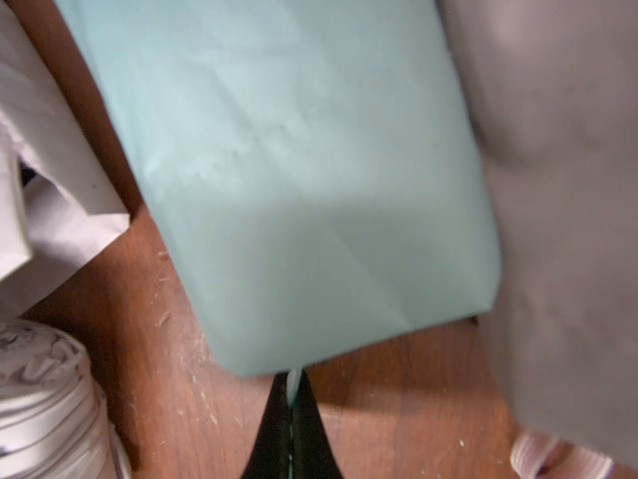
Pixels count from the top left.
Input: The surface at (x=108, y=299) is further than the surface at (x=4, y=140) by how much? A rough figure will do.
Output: around 37 mm
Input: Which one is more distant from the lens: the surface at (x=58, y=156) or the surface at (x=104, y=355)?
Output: the surface at (x=104, y=355)
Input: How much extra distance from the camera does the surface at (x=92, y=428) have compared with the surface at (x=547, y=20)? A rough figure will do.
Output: around 31 mm
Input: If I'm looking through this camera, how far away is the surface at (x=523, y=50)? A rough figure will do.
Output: around 53 mm
